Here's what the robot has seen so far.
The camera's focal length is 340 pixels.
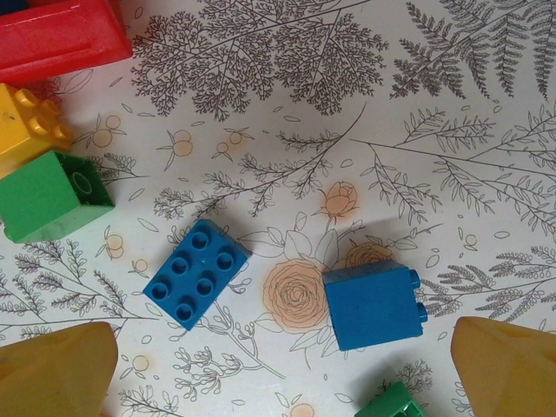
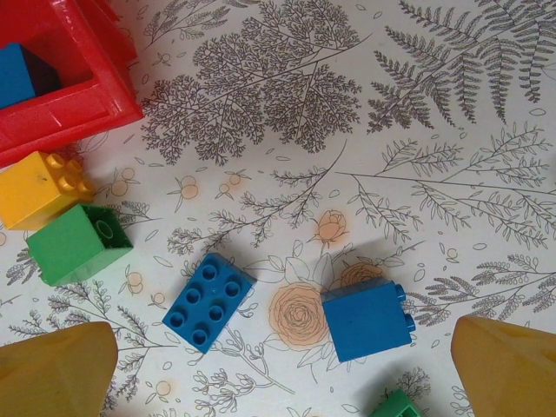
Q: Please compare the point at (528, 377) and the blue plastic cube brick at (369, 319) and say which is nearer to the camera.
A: point at (528, 377)
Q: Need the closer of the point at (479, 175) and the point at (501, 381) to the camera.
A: point at (501, 381)
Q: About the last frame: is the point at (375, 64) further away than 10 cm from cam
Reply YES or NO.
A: YES.
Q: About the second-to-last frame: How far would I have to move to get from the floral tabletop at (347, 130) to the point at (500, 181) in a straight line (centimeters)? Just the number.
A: 8.7
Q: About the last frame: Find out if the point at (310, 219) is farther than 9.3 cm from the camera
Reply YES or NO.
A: YES.
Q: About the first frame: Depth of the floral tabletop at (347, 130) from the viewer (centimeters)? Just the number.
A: 18.7
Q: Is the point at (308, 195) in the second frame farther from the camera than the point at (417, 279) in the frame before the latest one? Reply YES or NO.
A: YES.
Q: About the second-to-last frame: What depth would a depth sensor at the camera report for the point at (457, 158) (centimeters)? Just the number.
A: 18.4
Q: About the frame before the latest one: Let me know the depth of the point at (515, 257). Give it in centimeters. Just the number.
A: 18.1
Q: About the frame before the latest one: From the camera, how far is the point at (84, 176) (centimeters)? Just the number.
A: 18.4
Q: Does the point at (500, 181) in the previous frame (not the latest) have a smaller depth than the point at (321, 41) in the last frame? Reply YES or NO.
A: YES.
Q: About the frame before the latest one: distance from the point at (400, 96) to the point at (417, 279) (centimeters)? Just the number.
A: 9.9
